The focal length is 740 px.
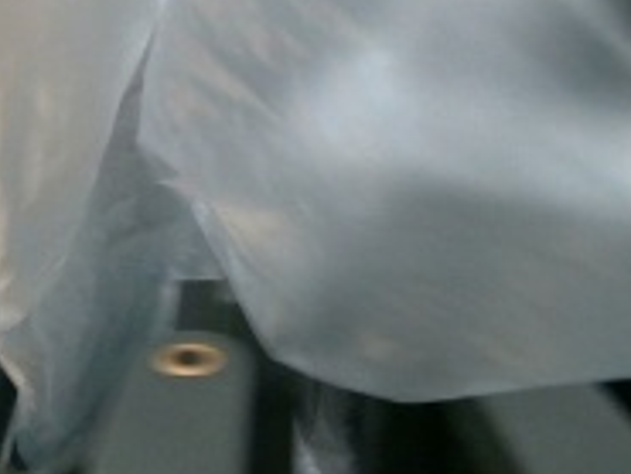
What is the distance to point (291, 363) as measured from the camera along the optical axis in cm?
8.4

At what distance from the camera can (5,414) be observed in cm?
8.6

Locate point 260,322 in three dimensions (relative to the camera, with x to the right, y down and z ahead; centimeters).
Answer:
(-0.6, 1.0, 8.5)

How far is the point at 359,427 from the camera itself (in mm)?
82

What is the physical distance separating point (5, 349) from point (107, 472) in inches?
1.48

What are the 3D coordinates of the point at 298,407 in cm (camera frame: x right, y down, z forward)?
(-0.2, 1.8, 8.1)

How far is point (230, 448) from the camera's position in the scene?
60 millimetres

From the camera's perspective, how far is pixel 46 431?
3.45 inches

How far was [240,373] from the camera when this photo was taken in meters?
0.070

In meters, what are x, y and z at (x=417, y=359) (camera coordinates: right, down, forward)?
(0.011, 0.013, 0.082)

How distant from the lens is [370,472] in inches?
3.19

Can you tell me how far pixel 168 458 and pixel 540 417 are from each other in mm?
32

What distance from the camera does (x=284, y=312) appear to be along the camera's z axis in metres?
0.085

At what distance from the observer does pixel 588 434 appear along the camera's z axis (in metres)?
0.065
